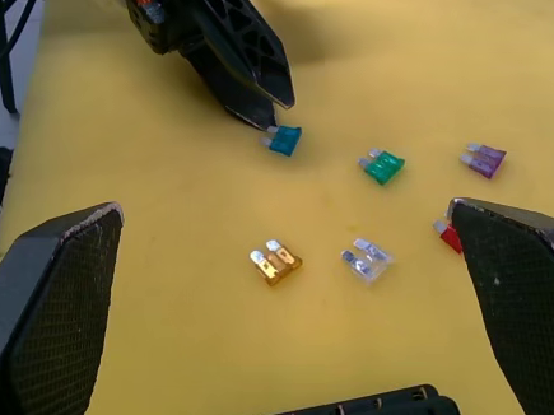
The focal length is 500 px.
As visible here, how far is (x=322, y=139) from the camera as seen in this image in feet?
0.91

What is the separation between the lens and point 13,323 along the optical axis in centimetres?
5.9

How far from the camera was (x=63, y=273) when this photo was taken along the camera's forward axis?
0.231 ft

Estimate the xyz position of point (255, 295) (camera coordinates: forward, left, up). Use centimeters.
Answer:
(22.7, 1.0, -3.9)

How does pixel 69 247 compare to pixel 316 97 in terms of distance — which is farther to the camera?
pixel 316 97

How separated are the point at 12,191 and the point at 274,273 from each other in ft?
0.48

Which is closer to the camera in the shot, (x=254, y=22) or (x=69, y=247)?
(x=69, y=247)

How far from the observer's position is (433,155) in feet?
0.90

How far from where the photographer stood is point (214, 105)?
285mm

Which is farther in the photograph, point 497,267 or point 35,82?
point 35,82

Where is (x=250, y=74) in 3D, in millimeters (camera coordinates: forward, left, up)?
(245, 13, 66)

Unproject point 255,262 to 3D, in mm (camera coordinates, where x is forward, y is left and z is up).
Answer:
(230, 10, -25)

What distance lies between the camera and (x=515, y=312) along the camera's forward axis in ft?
0.28

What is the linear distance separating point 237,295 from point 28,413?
16.6 centimetres

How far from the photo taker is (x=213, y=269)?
0.765 ft

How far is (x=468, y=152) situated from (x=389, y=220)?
0.06 meters

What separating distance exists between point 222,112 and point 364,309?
5.26 inches

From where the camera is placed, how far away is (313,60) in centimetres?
31.0

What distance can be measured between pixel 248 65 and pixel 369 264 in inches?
4.38

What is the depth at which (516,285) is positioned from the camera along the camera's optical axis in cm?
8.5
